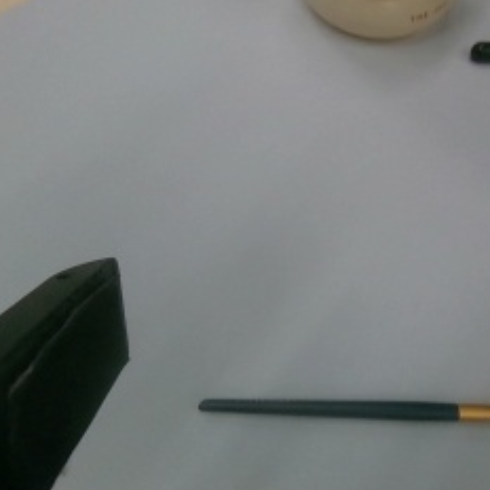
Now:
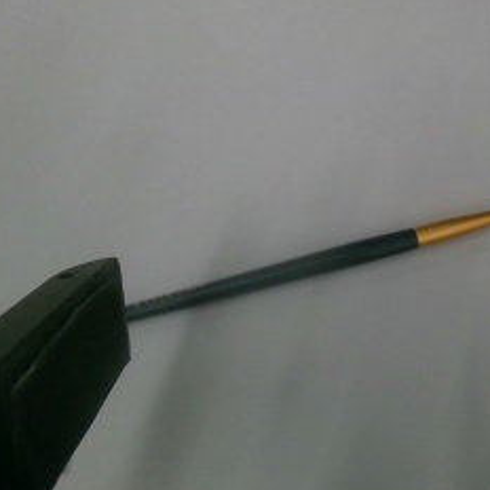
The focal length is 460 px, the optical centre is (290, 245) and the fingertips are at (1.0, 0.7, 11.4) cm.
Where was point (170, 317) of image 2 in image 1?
[228, 416]
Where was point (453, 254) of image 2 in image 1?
[487, 435]
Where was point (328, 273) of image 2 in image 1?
[377, 419]
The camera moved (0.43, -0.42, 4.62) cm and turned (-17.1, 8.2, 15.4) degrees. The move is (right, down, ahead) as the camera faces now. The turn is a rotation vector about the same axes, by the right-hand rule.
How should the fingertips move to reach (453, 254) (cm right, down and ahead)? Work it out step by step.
Match in image 1: (487, 435)
Lens distortion: small
Without the rotation = (487, 435) rotated by (17.1, -8.2, -15.4) degrees = (426, 240)
Disparity in x = 426 − 453 = -27 px
Pixels from centre = 426 − 290 = 136 px
Depth = (focal length × move right − pixels from centre × move ahead) / disparity = (460 × 0.43 − 136 × 4.62) / (-27) = (197.8 − 628.32) / (-27) = -430.52 / (-27) = 15.9 cm
Right of the camera = (x − centre x) × depth / focal length = (453 − 290) × 15.9 / 460 = 5.6 cm
Down from the camera = (y − centre y) × depth / focal length = (254 − 245) × 15.9 / 460 = 0.3 cm
From the fingertips = (right, down, depth) − fingertips = (5.6, 0.3, 15.9) − (1.0, 0.7, 11.4) = (4.6, -0.4, 4.5) cm
Between the fingers? no
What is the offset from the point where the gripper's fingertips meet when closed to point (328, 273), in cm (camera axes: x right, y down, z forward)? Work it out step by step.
Match in image 1: (377, 419)
Lens distortion: small, but the parallax is too slight for a reliable depth
Depth ≈ 15.7 cm
Right of the camera = (x − centre x) × depth / focal length = (328 − 290) × 15.7 / 460 = 1.3 cm
Down from the camera = (y − centre y) × depth / focal length = (273 − 245) × 15.7 / 460 = 1.0 cm
From the fingertips = (right, down, depth) − fingertips = (1.3, 1.0, 15.7) − (1.0, 0.7, 11.4) = (0.3, 0.3, 4.3) cm
Between the fingers? no
